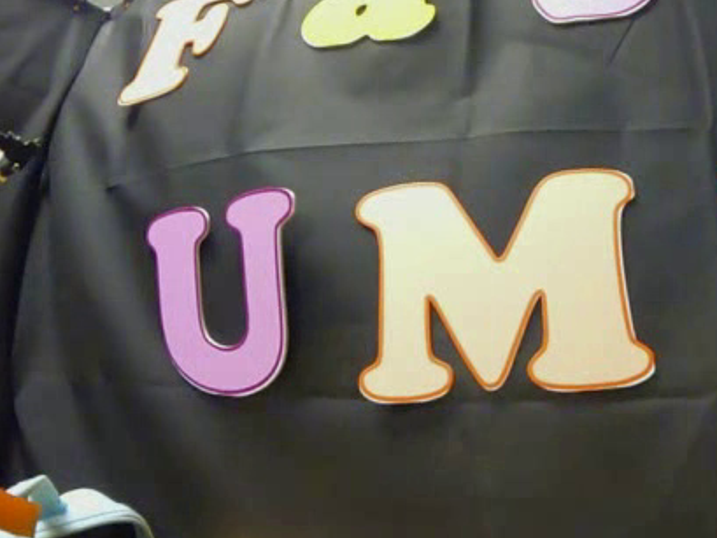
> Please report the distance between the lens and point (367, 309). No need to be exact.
0.73 meters, roughly.
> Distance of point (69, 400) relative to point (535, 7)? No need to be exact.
1.09 meters
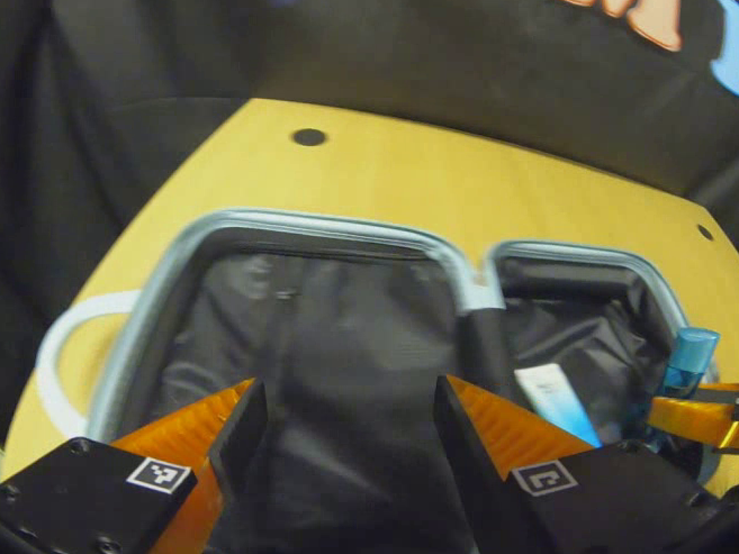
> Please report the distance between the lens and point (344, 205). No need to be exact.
0.41 meters, roughly.
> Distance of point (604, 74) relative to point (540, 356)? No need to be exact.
0.56 meters
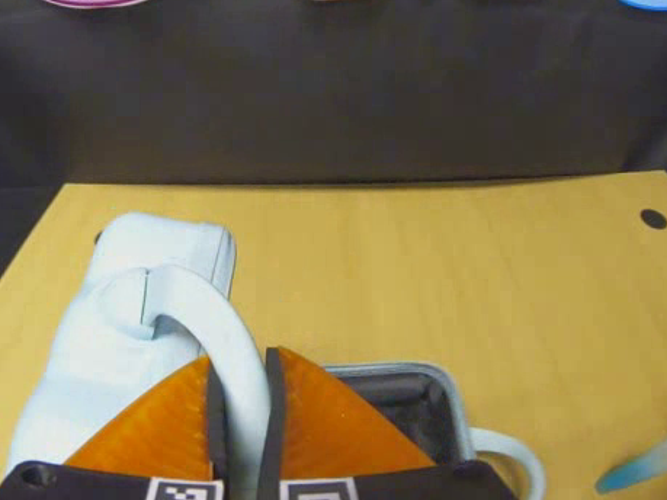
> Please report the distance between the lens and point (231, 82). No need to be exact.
0.50 meters, roughly.
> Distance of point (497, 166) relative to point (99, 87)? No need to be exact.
0.57 meters
